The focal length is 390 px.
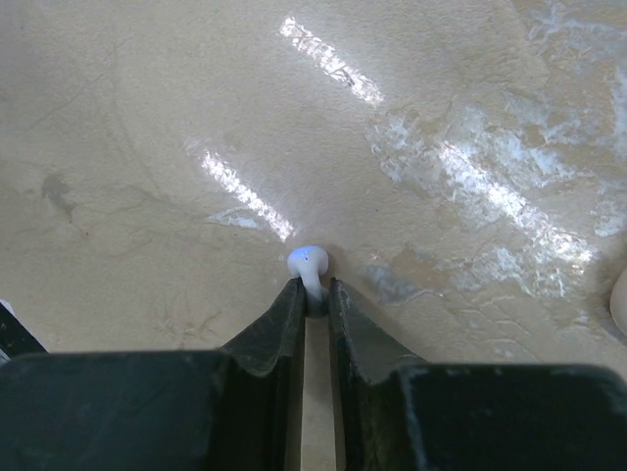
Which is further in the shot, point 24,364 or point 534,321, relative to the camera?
point 534,321

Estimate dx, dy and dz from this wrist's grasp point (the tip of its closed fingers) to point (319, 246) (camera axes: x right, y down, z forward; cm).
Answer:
(0.1, -1.6, 0.5)

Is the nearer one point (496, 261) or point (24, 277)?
point (496, 261)

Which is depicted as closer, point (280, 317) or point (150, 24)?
point (280, 317)

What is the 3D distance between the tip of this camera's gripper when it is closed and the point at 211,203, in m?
0.06

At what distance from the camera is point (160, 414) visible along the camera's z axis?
0.101ft

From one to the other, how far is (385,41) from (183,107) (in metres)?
0.09

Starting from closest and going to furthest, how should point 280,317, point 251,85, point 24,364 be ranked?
point 24,364 < point 280,317 < point 251,85

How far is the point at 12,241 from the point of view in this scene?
192 millimetres

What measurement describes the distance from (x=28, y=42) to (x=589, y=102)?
0.24m

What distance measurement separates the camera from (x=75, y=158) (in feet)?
0.58

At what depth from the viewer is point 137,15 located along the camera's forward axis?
164mm

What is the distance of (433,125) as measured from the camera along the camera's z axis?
0.14 meters

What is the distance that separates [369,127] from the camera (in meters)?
0.15

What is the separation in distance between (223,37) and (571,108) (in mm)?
133

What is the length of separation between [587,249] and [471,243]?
38 mm

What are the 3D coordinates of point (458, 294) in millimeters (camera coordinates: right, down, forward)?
(51, 20, 144)

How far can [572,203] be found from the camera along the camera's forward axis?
13.2cm

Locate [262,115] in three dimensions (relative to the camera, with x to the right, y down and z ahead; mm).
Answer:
(-24, -51, 155)

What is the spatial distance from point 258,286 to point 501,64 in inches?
4.88

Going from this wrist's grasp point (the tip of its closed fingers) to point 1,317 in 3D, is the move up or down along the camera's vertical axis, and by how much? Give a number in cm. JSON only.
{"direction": "down", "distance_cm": 2.2}

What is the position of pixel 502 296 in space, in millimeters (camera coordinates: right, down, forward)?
(66, 20, 140)

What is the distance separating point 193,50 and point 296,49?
4.5 cm

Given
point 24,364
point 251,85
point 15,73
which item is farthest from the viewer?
point 15,73

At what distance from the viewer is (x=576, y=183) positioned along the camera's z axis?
0.13 meters

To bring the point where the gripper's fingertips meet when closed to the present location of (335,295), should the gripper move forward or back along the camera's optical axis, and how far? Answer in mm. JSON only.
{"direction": "back", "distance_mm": 27}

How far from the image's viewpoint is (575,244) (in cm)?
13.3
